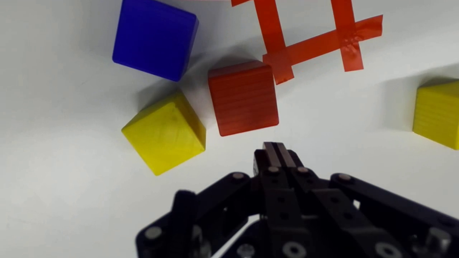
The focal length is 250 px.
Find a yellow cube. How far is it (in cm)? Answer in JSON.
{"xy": [435, 124], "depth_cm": 23.4}
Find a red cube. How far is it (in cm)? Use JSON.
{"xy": [241, 82], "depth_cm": 18.5}
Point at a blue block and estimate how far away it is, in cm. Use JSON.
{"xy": [156, 26], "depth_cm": 16.9}
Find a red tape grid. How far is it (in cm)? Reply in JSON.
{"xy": [353, 32], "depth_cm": 22.8}
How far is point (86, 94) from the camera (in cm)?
23.0
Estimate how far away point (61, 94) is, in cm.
22.9
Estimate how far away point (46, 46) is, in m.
0.215
